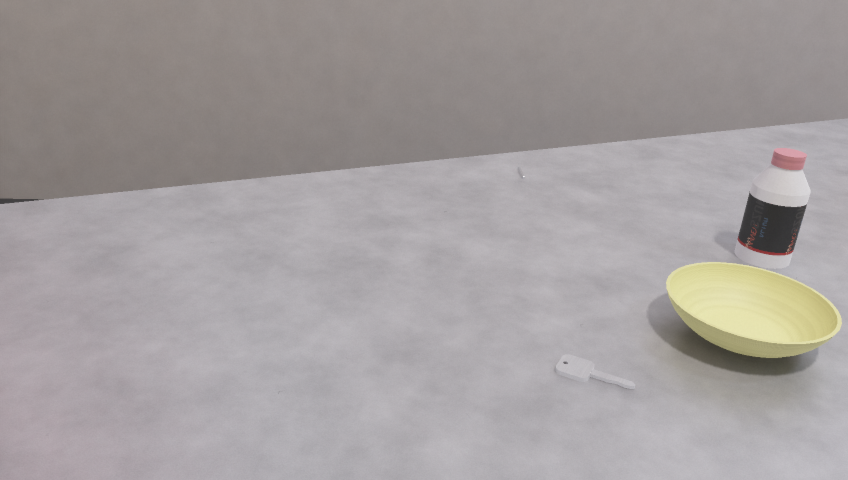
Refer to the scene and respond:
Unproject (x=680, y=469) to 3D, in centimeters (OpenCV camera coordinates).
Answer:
(16.5, 14.8, 47.5)

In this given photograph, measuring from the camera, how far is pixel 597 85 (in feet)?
9.842

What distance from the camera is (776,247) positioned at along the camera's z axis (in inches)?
29.24

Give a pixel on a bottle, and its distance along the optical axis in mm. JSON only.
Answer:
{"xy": [774, 211], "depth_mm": 729}

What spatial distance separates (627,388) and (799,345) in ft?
0.443

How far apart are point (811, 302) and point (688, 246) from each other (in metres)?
0.172

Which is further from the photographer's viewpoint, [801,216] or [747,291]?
[801,216]

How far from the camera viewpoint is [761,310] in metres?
0.657

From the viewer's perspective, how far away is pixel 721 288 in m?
0.673

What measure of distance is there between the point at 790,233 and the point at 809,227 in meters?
0.147

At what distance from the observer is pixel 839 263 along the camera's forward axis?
0.773 m

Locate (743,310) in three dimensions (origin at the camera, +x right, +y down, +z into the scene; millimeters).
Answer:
(286, 63, 661)

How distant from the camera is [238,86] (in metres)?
2.894

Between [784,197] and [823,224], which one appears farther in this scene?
[823,224]

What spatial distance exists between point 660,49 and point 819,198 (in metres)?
2.173

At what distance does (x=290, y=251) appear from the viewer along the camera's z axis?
2.397 ft

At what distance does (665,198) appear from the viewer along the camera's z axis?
920mm

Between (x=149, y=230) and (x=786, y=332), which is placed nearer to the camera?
(x=786, y=332)
